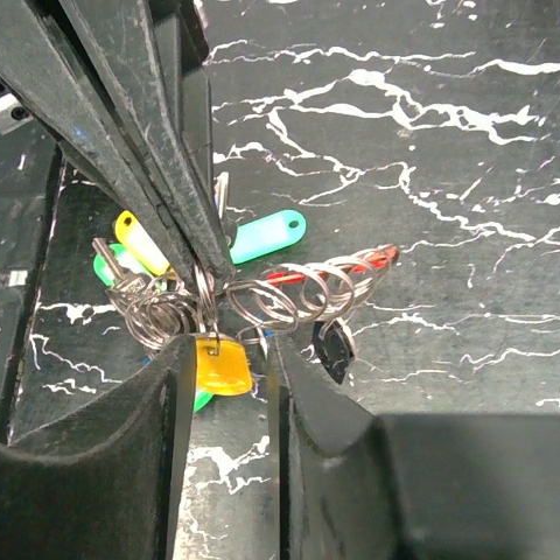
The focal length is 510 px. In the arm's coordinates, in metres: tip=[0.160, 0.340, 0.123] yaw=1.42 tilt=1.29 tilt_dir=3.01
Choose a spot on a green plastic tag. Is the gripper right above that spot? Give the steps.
Green plastic tag: at (270, 233)
Going straight down, the gripper lands at: (252, 409)
Error right in the image ≈ 0.011 m
Error up in the image ≈ 0.091 m
Image right, in the arm's axes = (cos(yaw), sin(yaw)) = (cos(1.42), sin(1.42)) = (0.150, 0.989)
Image up, in the arm's axes = (-sin(yaw), cos(yaw)) = (-0.989, 0.150)
Move = error right · image right + error up · image up = 0.011 · (0.150, 0.989) + 0.091 · (-0.989, 0.150) = (-0.088, 0.025) m
New position = tip + move = (0.160, 0.340) + (-0.088, 0.025) = (0.072, 0.365) m
Distance to move = √((-0.088)² + 0.025²) = 0.091 m
Lined up (within 0.02 m)? 0.091 ≥ 0.02, so no
